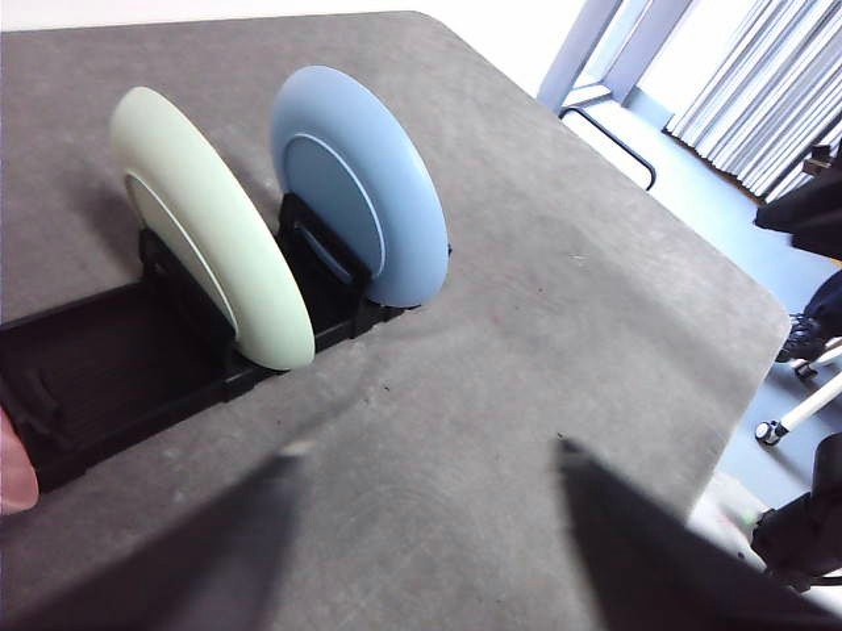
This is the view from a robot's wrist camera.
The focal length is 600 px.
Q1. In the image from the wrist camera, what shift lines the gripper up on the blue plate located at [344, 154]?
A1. left 5.9cm and up 3.3cm

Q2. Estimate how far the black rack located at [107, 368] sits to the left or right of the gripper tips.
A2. left 22.5cm

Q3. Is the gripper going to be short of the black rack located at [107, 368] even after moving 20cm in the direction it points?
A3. yes

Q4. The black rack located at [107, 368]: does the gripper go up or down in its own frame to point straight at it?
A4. down

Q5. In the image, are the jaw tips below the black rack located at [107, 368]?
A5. yes

